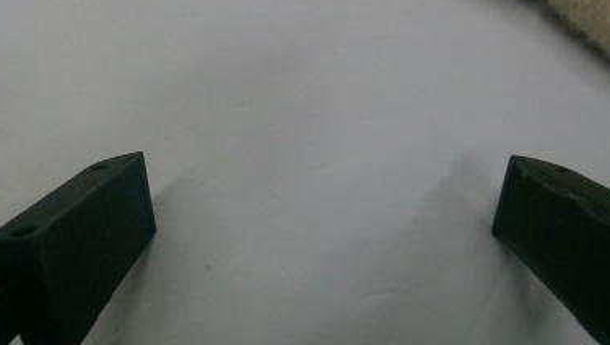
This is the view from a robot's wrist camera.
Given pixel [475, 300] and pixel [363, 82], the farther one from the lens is pixel [363, 82].
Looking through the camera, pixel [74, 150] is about 4 inches away.
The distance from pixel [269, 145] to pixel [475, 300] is 3 inches.
